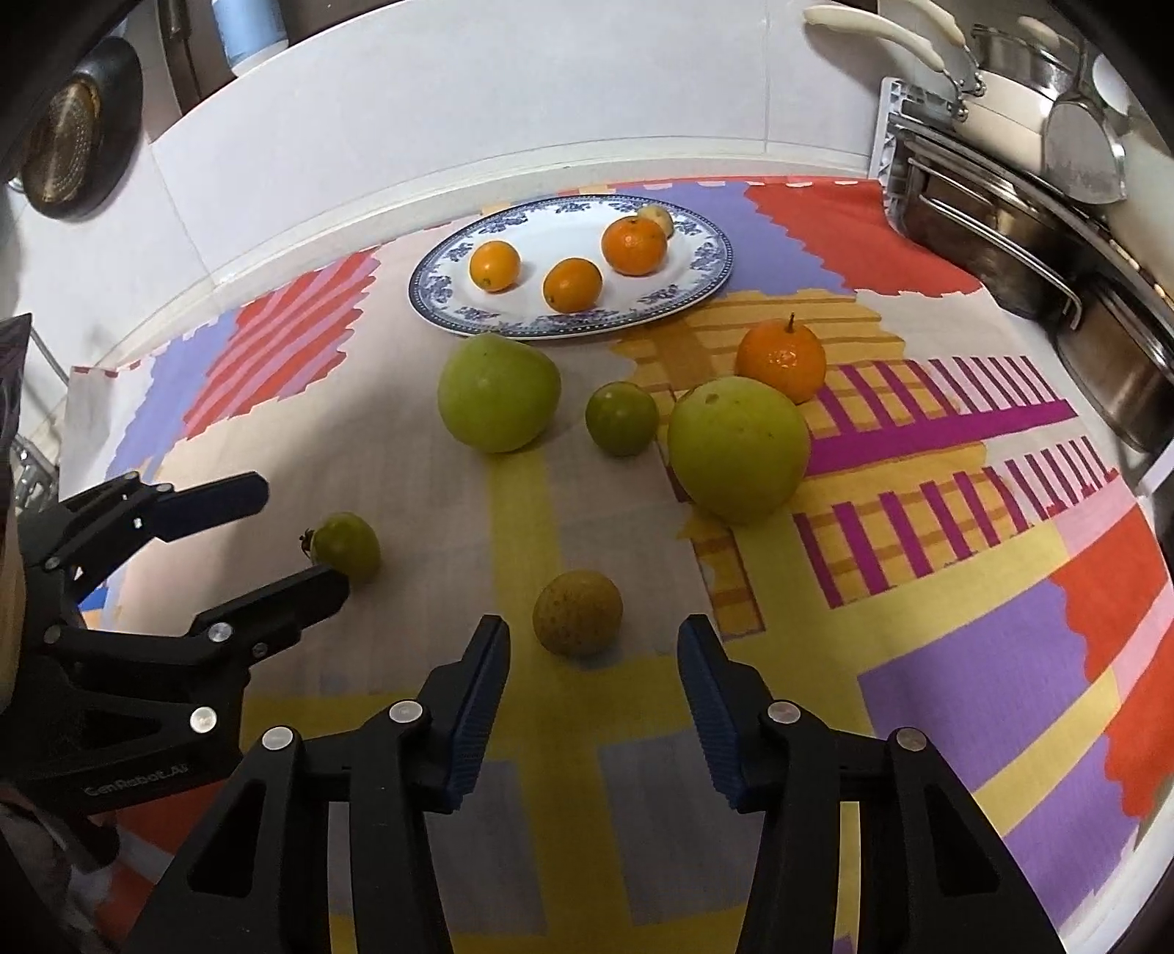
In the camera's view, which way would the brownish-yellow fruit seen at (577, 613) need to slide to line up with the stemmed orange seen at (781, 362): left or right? right
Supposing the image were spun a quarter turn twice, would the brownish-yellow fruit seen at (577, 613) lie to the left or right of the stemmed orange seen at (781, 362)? right
